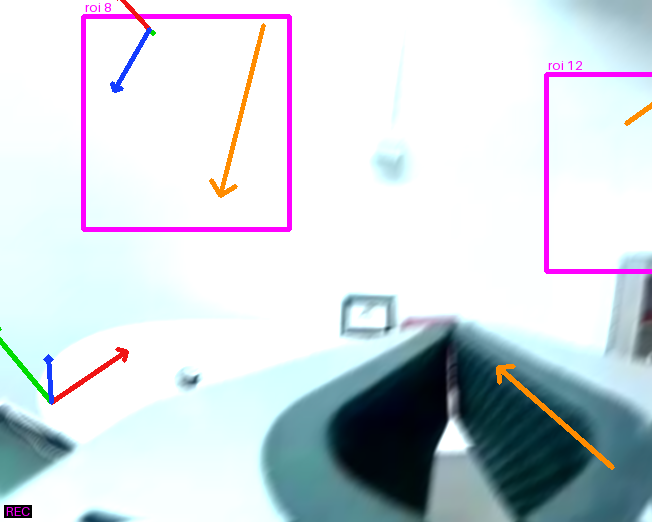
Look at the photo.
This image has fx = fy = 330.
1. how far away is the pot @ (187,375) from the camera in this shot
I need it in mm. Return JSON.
{"value_mm": 756}
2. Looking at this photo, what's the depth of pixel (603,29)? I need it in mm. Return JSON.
{"value_mm": 785}
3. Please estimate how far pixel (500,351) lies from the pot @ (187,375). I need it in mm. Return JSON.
{"value_mm": 787}
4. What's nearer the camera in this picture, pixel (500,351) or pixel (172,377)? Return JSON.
{"value": "pixel (500,351)"}
